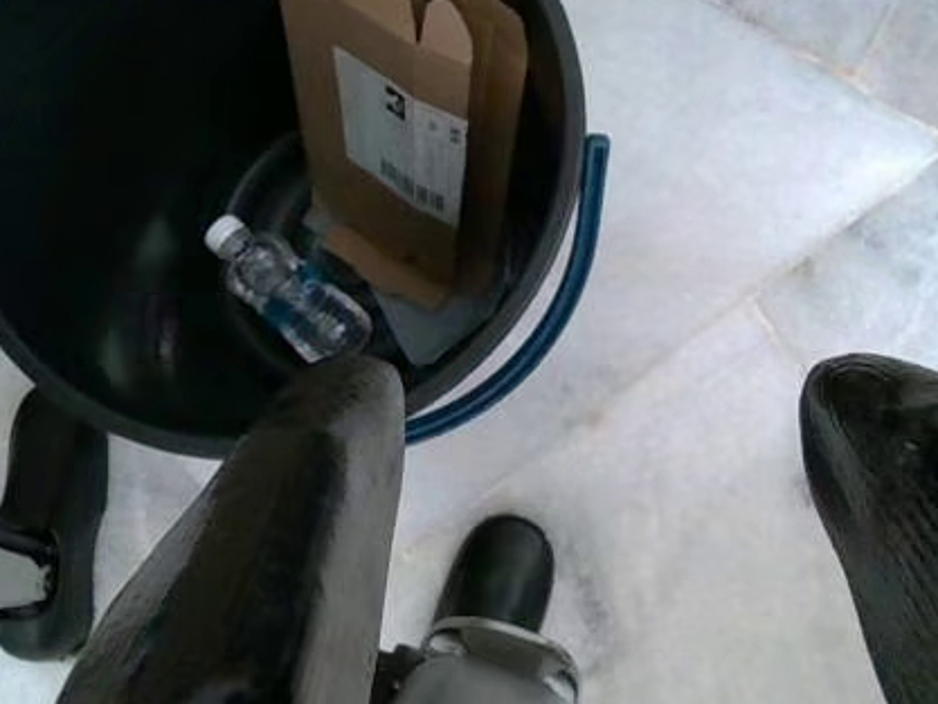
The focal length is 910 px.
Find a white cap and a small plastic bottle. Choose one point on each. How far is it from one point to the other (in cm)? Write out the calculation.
White cap: at (228, 226), depth ≈ 64.0 cm
Small plastic bottle: at (318, 318), depth ≈ 64.0 cm
Offset in the image plane ≈ 9.1 cm
Depth offset = 64.0 − 64.0 = 0.0 cm
Straight-line distance = √(offset in the image plane² + depth offset²) = √(9.1² + 0.0²) = 9.1 cm
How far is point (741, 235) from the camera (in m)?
0.668
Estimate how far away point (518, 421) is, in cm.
66.2
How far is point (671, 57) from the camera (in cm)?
68.4
